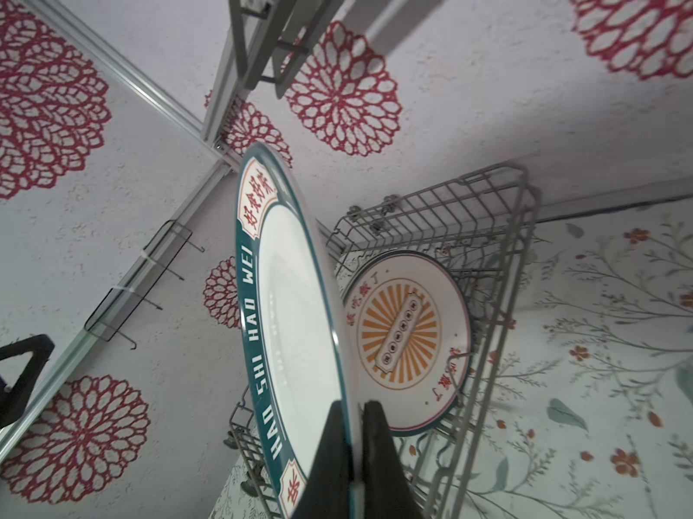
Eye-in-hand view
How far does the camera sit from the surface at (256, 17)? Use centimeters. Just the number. 33.0
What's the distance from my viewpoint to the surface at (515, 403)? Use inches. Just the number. 11.3
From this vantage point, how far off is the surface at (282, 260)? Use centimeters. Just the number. 17.6
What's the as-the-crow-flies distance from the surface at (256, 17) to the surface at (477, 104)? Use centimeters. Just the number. 27.6
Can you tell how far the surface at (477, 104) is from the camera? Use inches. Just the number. 13.6
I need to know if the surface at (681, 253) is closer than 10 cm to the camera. no
